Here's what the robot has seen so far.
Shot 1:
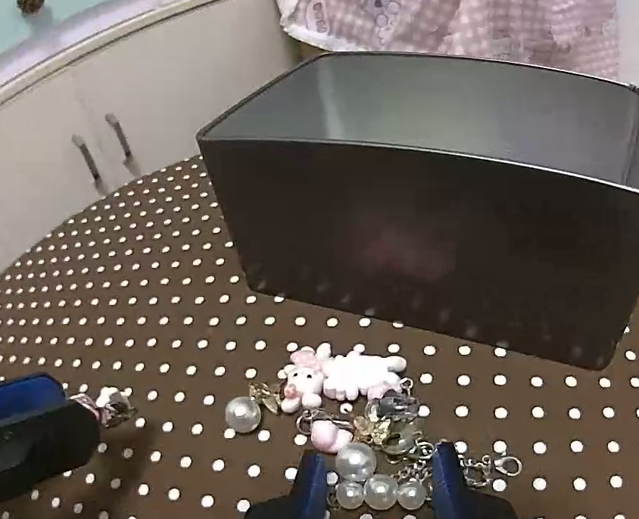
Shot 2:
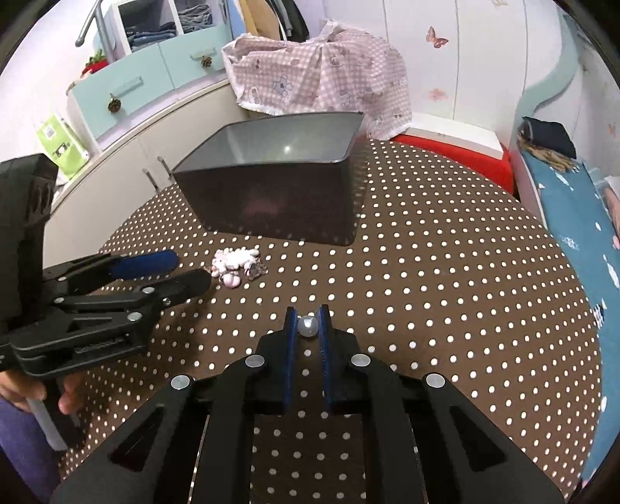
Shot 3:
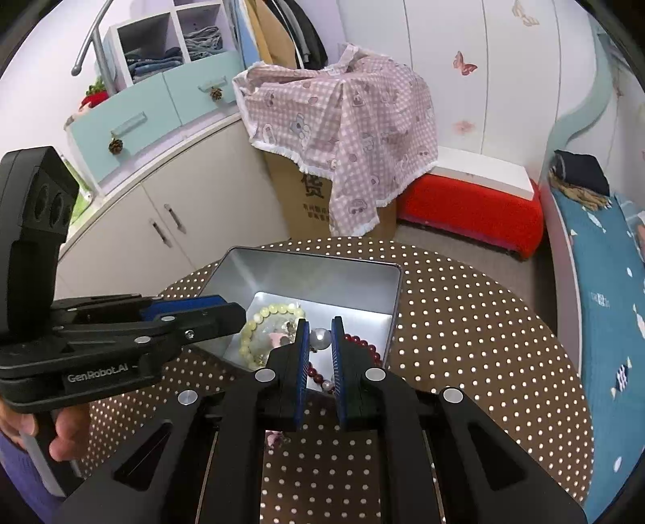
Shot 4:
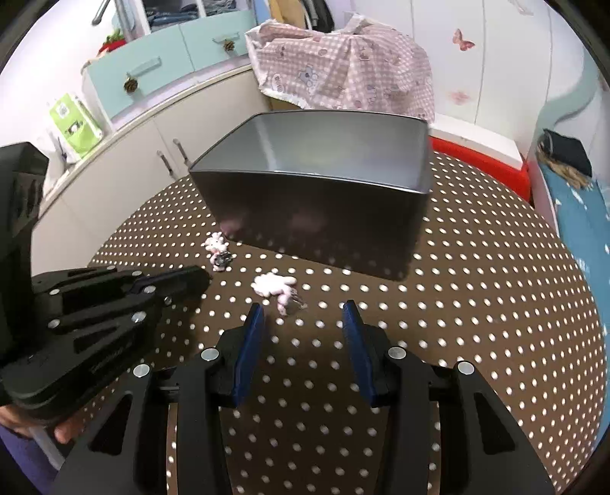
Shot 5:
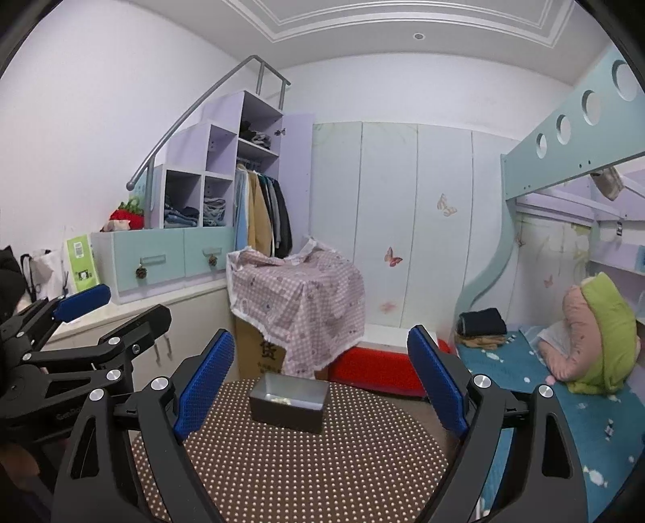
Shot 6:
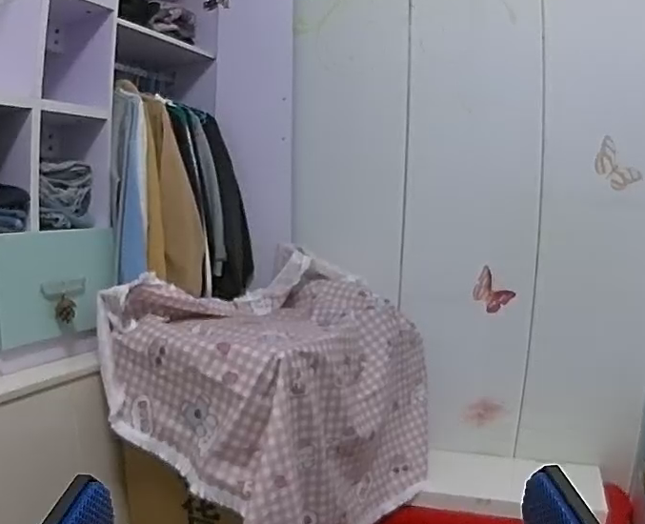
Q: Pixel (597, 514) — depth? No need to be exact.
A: 1.25 m.
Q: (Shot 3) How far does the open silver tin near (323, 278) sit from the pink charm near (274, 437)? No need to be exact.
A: 0.13 m.
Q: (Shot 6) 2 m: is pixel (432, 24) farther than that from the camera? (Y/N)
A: N.
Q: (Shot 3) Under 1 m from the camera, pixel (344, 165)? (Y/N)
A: Y.
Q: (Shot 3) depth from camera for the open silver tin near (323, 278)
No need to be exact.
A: 0.20 m.
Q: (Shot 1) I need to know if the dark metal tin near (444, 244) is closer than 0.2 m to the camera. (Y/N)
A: Y.
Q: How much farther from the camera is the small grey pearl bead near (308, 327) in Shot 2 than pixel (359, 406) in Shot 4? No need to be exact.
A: 0.03 m.
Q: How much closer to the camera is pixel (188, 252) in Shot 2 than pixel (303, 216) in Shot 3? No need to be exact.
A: 0.90 m.
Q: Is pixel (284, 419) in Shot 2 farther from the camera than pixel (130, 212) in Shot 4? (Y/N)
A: N.
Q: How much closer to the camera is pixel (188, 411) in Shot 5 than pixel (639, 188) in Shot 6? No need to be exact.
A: 1.41 m.
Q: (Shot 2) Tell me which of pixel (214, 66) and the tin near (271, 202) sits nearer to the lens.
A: The tin near (271, 202).
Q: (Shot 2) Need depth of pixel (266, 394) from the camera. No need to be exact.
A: 0.07 m.
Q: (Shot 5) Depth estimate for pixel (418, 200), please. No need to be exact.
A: 1.54 m.
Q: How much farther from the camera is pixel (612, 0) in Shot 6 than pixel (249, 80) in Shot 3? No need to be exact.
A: 0.77 m.
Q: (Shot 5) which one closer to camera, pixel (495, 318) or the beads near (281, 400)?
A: The beads near (281, 400).
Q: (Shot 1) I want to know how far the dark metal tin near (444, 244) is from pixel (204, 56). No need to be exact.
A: 0.85 m.
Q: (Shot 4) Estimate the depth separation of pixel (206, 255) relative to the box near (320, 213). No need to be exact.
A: 0.06 m.
